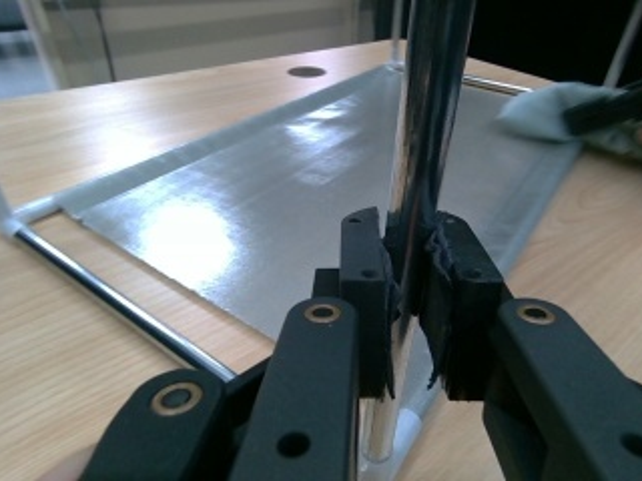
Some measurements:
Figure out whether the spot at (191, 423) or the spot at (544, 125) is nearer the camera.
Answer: The spot at (191, 423)
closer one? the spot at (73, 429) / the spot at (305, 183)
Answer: The spot at (73, 429)
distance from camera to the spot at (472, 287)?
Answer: Approx. 0.075 metres
